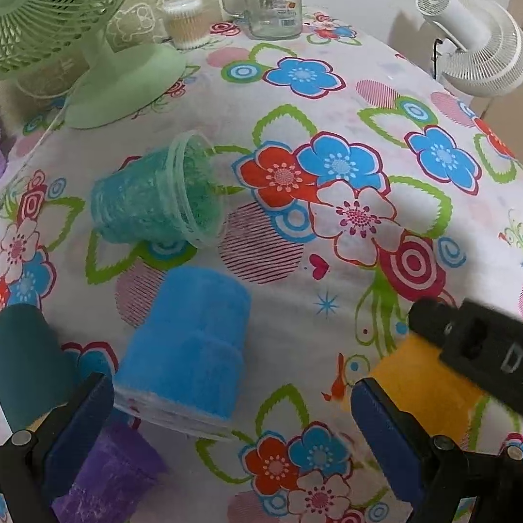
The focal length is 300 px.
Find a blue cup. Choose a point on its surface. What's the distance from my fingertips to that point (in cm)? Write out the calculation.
Where the fingertips would meet: at (229, 368), depth ≈ 13.1 cm
Blue cup: at (189, 341), depth ≈ 13.7 cm
Forward = object depth − fingertip depth = 13.7 − 13.1 = 0.6 cm
Right of the fingertips ≈ -1.9 cm
Down from the fingertips ≈ -1.1 cm
Straight-line distance = √(forward² + right² + down²) = √(0.6² + (-1.9)² + (-1.1)²) = 2.3 cm
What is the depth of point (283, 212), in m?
0.212
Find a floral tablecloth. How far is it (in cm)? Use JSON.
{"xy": [324, 74], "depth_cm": 25.7}
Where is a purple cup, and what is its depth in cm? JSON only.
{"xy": [111, 486], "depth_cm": 12.6}
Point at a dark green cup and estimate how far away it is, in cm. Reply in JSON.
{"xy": [26, 366], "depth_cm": 15.8}
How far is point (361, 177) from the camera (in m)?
0.212
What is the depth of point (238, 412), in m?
0.178
